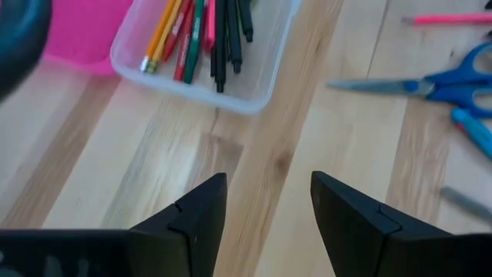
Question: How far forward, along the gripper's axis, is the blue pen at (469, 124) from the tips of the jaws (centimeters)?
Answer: 11.8cm

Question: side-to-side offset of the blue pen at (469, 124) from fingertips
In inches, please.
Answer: right: 7.4in

